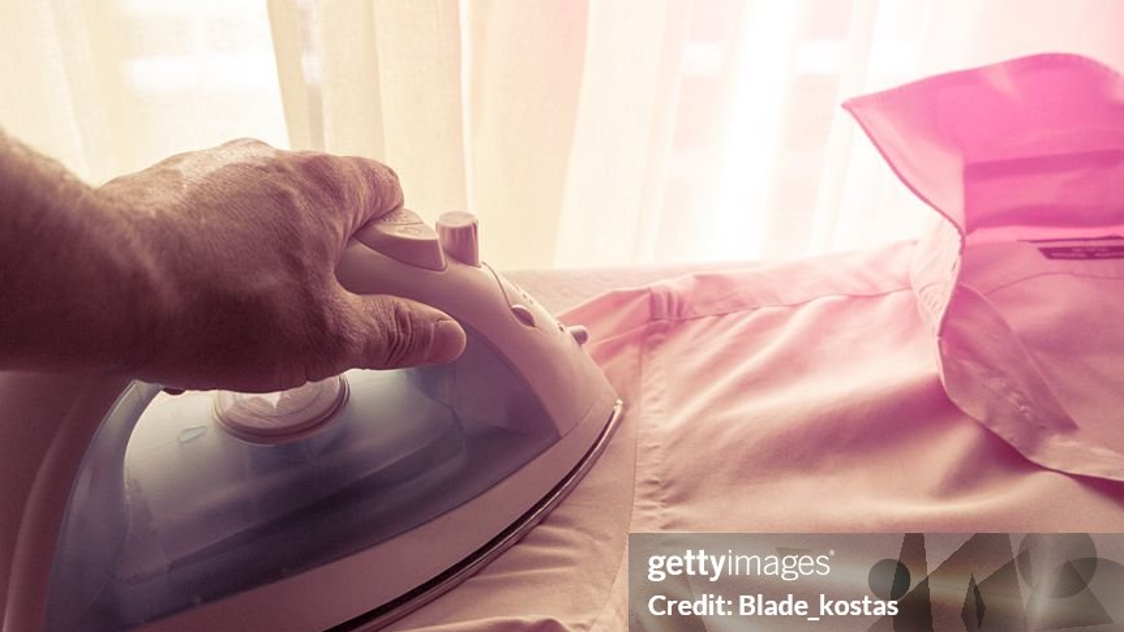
does the camera sit more than 1 meter from the temperature dial on iron located at [282, 411]
Yes or no? Answer: no
From where this photo was taken, how far away is the steam iron located at [267, 488]? Answer: 0.435 meters
Is the spot at pixel [282, 494] located more distant from the camera compared to the spot at pixel [1029, 318]? Yes or no? Answer: no
please estimate depth for the spot at pixel [403, 30] Answer: 0.659 meters
